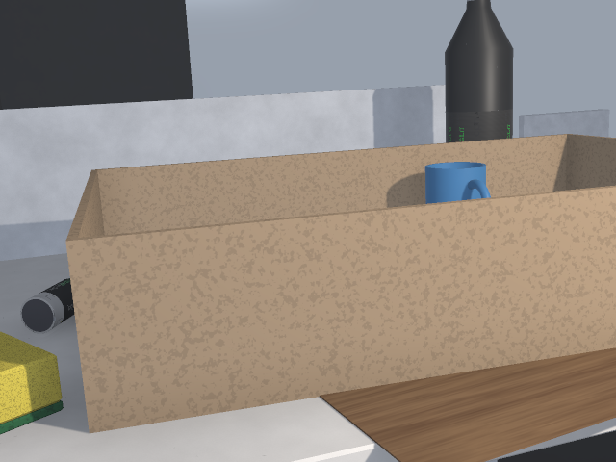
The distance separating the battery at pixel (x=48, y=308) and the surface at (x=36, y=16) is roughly 200.4 cm.
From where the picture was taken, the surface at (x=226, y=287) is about 43.8 cm away.
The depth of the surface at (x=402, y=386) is 47.4 cm.
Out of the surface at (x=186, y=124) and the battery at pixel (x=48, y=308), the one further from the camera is the surface at (x=186, y=124).
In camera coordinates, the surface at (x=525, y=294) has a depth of 49.3 cm.
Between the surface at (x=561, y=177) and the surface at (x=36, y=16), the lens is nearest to the surface at (x=561, y=177).
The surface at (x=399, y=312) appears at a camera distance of 47.1 cm.
